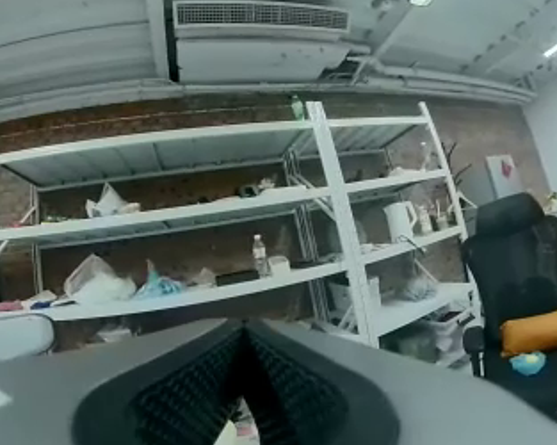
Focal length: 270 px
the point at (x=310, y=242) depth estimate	199 centimeters
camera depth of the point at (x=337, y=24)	160 centimeters
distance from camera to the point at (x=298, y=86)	213 centimeters
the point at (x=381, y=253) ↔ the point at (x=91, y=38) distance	246 centimeters
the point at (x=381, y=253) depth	152 centimeters
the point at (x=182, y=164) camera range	179 centimeters
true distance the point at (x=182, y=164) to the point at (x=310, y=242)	109 centimeters
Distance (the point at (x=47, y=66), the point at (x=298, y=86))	215 centimeters
